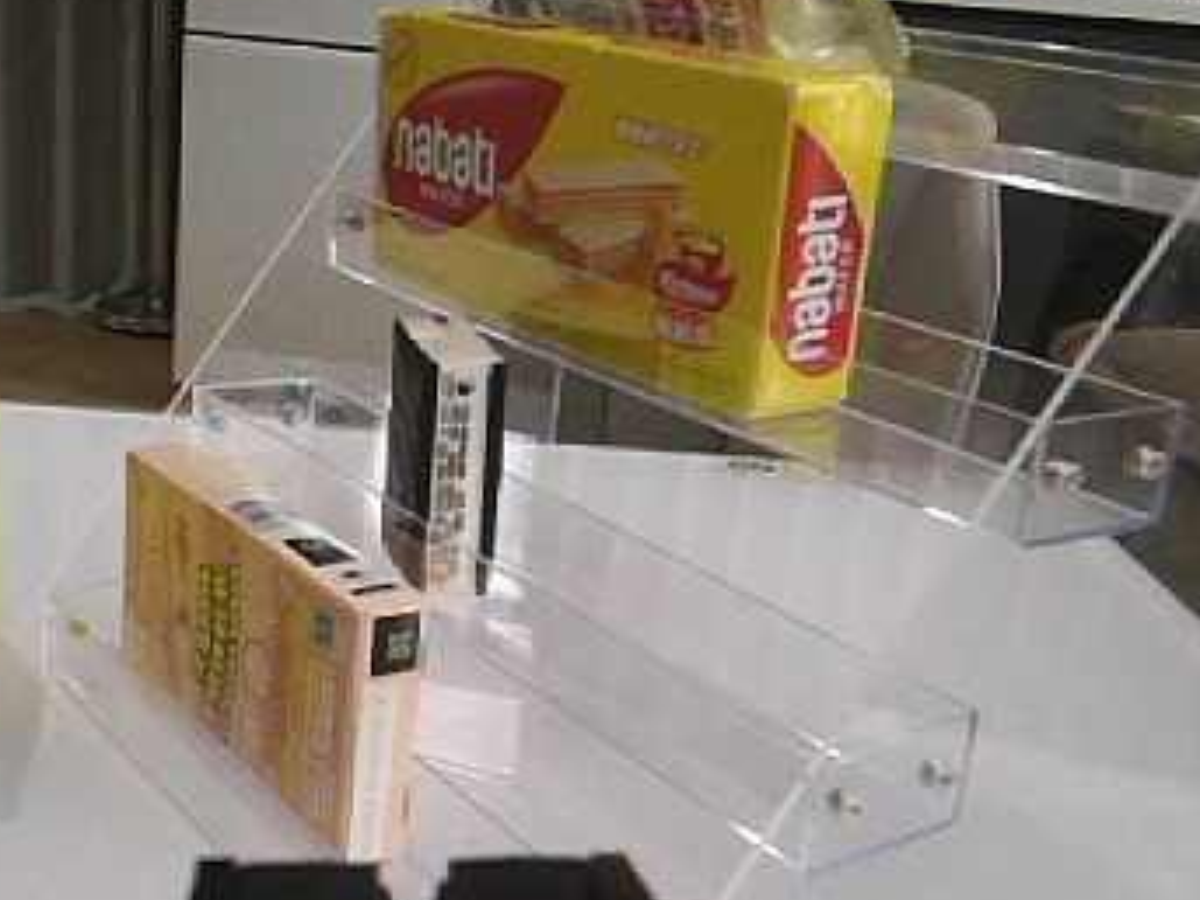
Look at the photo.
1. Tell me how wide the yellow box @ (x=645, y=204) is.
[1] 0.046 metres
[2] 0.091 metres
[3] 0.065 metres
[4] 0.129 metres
2
